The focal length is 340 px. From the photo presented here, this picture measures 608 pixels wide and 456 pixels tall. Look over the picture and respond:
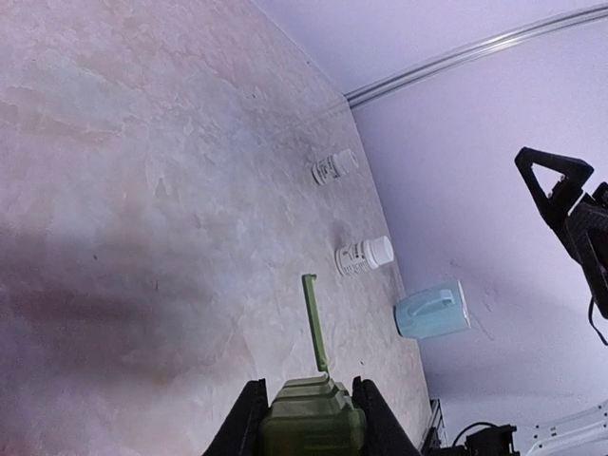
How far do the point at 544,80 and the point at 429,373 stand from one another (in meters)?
0.719

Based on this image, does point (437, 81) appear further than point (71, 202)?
Yes

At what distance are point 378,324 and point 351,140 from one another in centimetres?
35.9

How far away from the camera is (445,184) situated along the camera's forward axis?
68.6 cm

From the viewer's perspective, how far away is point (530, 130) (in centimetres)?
59.8

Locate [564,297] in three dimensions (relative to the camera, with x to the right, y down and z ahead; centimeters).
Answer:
(53.1, 14.1, 53.3)

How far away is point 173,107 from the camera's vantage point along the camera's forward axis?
21.2cm

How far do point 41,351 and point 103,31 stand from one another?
19.0 centimetres

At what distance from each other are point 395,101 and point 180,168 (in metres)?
0.688

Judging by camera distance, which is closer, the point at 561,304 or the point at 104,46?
the point at 104,46

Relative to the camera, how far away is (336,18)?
52.5 cm

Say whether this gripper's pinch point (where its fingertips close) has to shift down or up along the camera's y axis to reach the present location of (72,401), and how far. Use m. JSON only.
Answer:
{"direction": "down", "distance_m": 0.018}

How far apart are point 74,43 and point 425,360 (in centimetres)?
76.6

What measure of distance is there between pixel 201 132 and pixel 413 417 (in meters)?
0.496

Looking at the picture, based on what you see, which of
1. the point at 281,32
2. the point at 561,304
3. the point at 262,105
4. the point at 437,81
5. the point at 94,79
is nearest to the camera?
the point at 94,79

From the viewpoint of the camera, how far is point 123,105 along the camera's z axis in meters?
0.171

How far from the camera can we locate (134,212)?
0.161 meters

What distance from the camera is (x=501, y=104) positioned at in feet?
2.076

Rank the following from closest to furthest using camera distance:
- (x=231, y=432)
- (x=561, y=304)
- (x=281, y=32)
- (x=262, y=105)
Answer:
1. (x=231, y=432)
2. (x=262, y=105)
3. (x=281, y=32)
4. (x=561, y=304)

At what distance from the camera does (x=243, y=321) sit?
21.0 centimetres

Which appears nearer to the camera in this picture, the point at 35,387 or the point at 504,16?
the point at 35,387

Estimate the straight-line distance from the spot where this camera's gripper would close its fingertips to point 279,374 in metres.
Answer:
0.139

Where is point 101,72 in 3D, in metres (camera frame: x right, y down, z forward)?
(-0.121, -0.092, 0.159)

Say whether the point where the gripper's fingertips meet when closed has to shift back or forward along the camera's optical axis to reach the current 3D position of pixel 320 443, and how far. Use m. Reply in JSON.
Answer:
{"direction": "back", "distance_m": 0.029}

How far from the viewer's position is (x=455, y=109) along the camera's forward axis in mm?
685

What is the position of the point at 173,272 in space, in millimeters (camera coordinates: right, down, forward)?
(-72, 24, 173)

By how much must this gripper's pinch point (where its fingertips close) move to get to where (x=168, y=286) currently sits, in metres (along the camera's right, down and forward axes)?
(-0.074, -0.020, 0.072)
